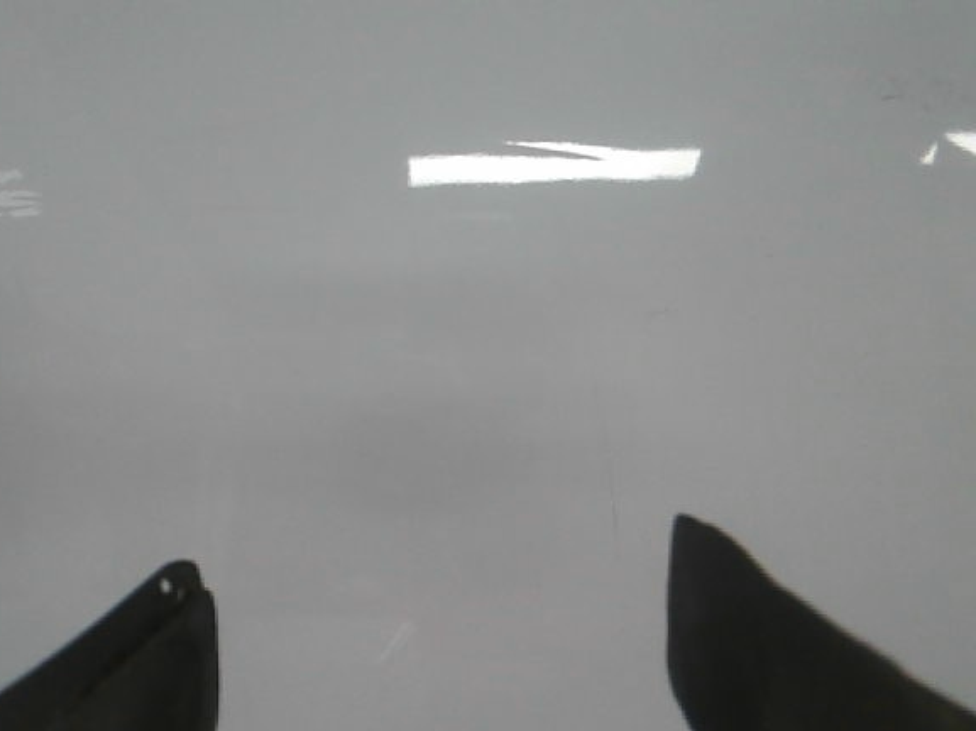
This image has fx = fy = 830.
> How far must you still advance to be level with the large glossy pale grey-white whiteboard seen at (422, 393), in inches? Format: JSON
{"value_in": 10.4}
